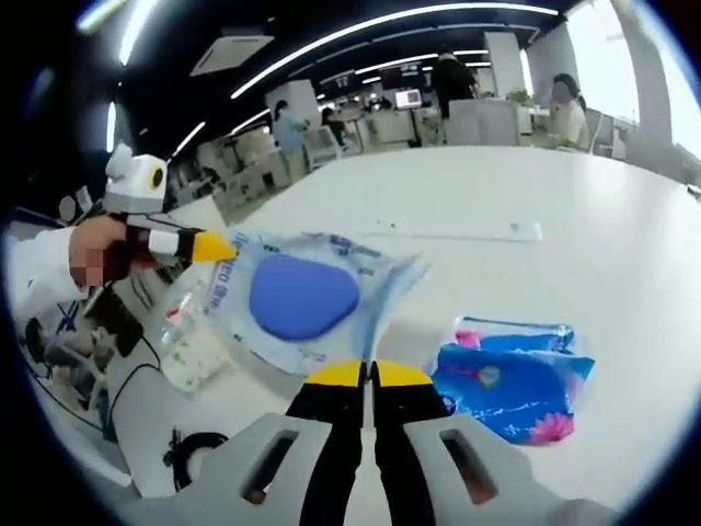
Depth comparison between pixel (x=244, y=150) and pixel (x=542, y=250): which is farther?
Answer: Pixel (x=244, y=150)
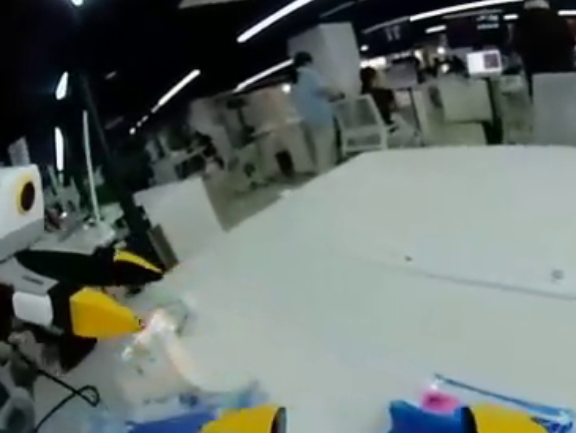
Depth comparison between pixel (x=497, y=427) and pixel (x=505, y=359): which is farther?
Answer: Pixel (x=505, y=359)
